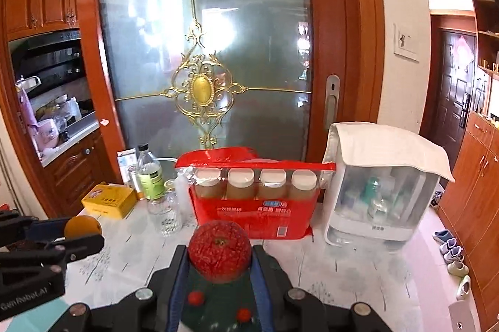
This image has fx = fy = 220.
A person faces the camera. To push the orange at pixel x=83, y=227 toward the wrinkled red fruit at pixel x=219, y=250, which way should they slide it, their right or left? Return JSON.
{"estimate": "left"}
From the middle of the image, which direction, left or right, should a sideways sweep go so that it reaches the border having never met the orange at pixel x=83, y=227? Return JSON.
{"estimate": "right"}
